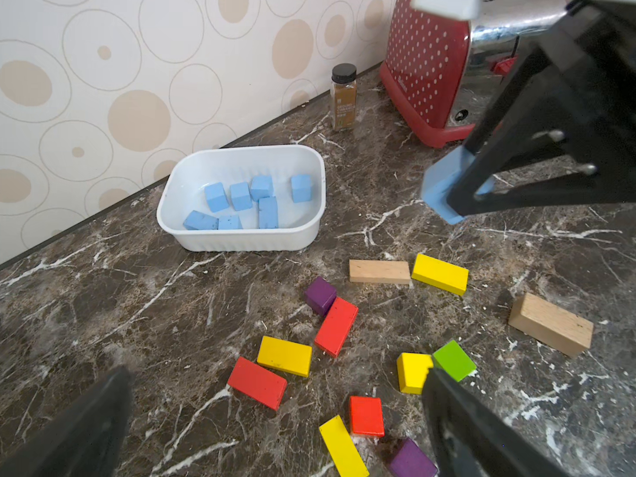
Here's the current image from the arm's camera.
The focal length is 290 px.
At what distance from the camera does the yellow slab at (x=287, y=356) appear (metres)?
0.335
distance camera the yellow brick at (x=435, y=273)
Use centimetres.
36.9
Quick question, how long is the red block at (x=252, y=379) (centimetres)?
6.0
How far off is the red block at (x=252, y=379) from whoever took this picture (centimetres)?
32.4
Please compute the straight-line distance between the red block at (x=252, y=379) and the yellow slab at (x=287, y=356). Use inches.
1.8
